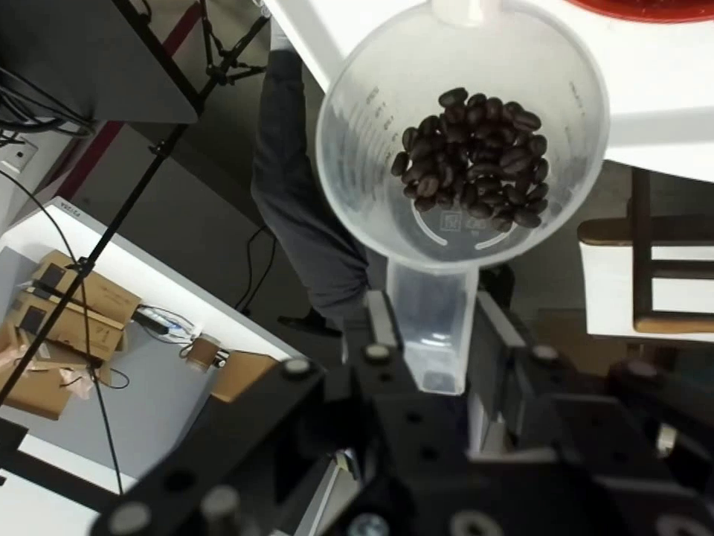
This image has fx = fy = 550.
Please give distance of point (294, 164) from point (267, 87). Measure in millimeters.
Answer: 208 millimeters
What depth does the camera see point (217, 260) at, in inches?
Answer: 102.3 inches
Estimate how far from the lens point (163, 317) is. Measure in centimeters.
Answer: 176.7 centimeters
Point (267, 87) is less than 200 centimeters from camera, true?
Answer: yep
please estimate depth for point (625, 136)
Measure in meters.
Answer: 0.428 meters
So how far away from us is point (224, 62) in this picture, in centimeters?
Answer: 149.0 centimeters
